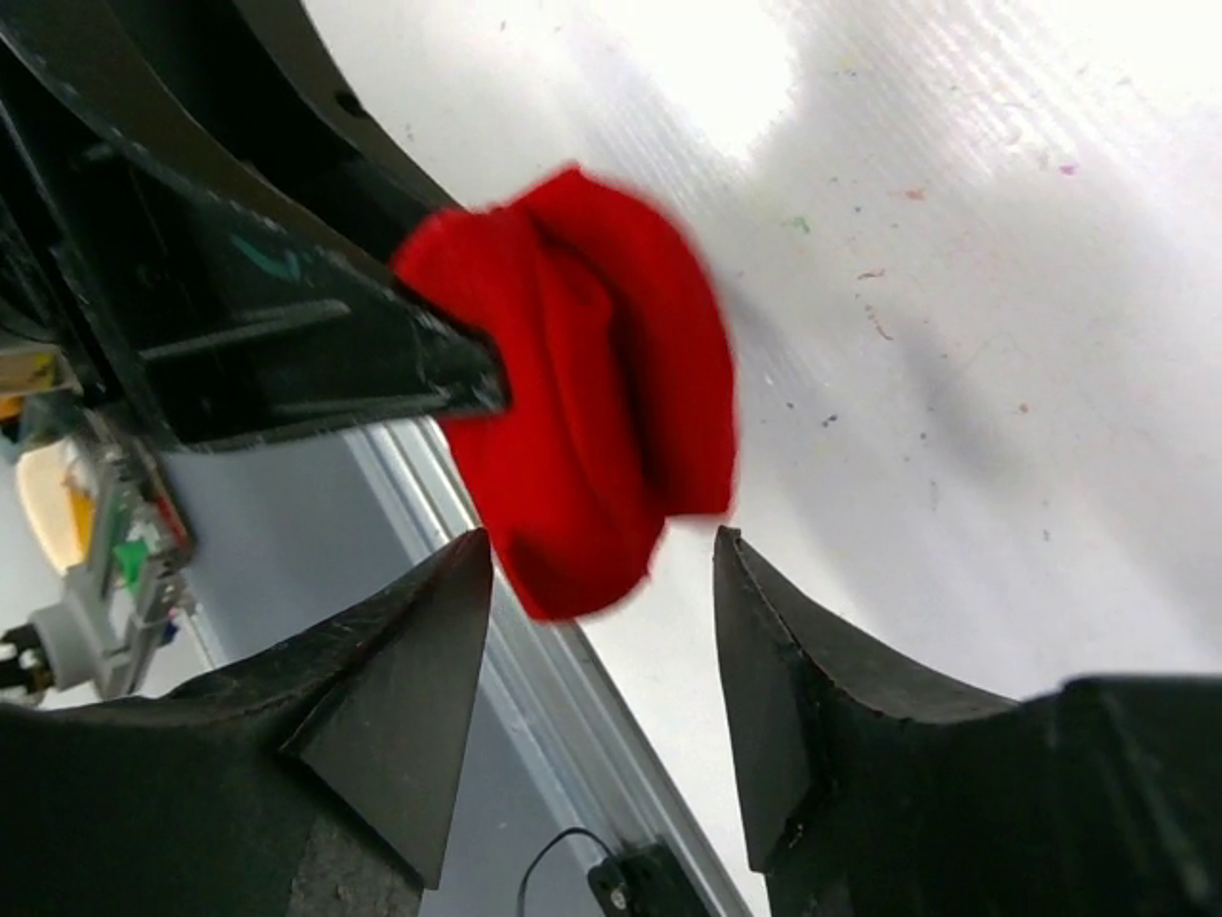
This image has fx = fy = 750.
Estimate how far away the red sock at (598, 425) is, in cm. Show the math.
Real size ~ 7.3 cm
Edges: (523, 197), (646, 568)
Size in pixels = sqrt((646 - 523)**2 + (568 - 197)**2) = 391 px
Depth = focal length * real size / size in pixels = 750 * 7.3 / 391 = 14.0 cm
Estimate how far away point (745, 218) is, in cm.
27.0
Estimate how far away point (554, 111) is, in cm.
31.5
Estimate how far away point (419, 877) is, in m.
0.100
